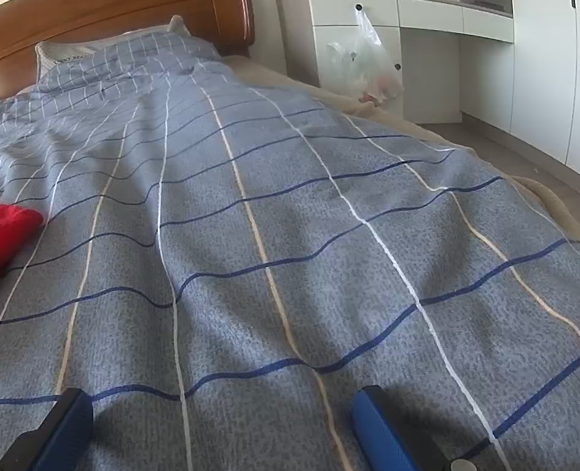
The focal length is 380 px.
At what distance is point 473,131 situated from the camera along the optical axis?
215.6 centimetres

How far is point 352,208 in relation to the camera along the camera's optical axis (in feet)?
0.626

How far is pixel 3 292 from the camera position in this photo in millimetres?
159

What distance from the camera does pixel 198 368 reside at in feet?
0.388

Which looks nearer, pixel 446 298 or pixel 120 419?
pixel 120 419

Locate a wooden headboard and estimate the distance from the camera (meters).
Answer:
(92,17), 1.314 meters

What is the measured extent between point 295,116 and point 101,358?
0.242 m

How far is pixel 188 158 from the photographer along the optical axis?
0.266 meters

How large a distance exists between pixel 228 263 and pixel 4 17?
76.06 inches

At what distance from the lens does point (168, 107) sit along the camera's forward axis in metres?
0.434

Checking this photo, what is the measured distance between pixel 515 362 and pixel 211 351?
0.358 feet

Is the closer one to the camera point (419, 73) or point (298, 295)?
point (298, 295)

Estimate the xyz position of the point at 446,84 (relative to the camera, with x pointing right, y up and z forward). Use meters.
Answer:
(1.003, 0.957, 2.091)

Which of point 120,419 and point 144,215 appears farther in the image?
point 144,215

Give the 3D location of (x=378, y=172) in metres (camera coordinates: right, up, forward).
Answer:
(0.054, 0.038, 0.221)

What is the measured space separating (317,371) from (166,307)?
70 millimetres

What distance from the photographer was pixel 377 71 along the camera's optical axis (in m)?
1.470

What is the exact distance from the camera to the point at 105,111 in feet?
1.878
